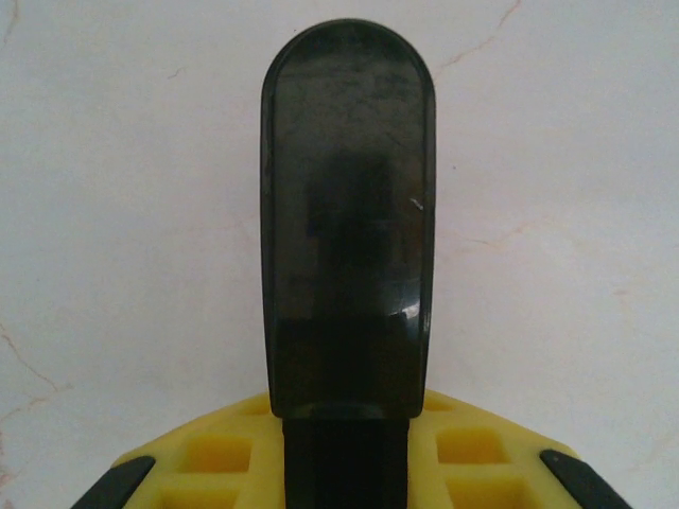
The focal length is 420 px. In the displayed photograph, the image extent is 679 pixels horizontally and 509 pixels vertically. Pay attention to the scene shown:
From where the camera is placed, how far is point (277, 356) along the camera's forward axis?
2.66 inches

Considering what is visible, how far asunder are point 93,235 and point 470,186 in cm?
14.7

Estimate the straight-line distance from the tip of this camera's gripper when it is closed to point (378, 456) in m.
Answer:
0.031

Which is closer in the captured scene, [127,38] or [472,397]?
[472,397]

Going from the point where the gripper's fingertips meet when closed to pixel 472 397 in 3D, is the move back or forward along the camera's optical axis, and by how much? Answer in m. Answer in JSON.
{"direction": "forward", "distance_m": 0.053}

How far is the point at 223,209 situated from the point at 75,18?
0.357ft

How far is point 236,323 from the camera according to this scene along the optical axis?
0.155 meters

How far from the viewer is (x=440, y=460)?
66 mm

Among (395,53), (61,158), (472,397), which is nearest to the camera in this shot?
(395,53)

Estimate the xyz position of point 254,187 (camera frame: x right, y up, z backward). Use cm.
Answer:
(-3.3, 2.6, -16.2)

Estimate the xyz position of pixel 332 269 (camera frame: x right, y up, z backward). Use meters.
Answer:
(-0.001, -0.003, -0.067)

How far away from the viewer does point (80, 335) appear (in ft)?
0.517

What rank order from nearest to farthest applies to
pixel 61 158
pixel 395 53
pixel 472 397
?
pixel 395 53 < pixel 472 397 < pixel 61 158

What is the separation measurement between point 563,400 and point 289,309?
124 mm

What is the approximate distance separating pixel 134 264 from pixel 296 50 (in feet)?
0.408

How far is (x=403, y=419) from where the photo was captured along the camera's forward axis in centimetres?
6.8

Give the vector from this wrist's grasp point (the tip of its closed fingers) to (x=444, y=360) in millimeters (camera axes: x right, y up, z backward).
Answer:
(36, -3, -56)

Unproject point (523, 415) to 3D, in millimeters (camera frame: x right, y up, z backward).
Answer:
(64, -57, -145)

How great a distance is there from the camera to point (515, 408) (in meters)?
0.146

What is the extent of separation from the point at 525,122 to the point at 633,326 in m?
0.084

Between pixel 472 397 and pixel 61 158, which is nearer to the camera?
pixel 472 397

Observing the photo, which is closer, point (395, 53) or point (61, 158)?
point (395, 53)

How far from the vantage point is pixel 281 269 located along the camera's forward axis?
2.64 inches

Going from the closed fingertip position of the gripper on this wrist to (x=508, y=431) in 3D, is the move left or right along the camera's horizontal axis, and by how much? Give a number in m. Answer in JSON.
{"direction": "right", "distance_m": 0.026}

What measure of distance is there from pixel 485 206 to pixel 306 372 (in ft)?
0.371

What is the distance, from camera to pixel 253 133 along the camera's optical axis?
0.165 m

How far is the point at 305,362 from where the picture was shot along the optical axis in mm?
67
